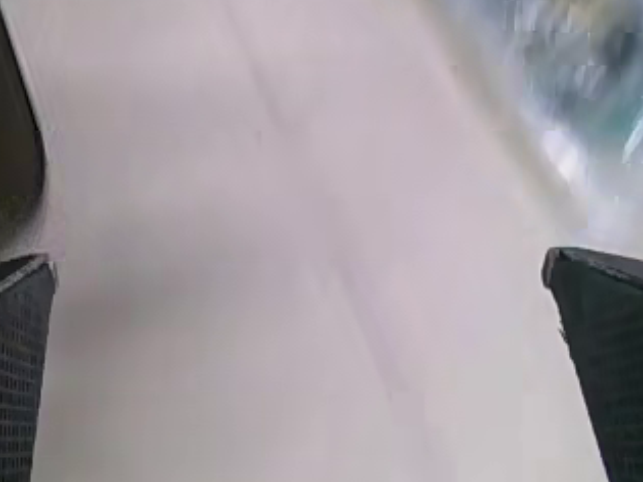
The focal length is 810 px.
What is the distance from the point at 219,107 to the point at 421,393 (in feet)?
0.434

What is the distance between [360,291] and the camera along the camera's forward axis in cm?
31.9

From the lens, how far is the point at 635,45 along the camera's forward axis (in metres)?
0.444

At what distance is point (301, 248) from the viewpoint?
1.000ft

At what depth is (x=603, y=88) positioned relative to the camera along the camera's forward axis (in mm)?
426

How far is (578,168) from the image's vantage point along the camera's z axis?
0.425m

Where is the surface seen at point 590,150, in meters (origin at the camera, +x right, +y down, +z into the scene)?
(0.132, -0.045, 0.423)

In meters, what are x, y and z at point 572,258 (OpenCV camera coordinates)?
(0.029, 0.002, 0.101)

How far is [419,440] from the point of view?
0.303m

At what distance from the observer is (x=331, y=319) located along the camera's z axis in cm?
29.9

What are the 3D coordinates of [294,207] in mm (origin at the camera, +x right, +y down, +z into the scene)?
(-10, -13, 313)

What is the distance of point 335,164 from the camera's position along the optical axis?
344 millimetres

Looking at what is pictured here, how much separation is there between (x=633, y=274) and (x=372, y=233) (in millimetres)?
253

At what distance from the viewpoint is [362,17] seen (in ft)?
1.341

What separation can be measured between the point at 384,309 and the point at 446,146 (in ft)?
0.402

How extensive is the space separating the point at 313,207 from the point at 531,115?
0.153 metres
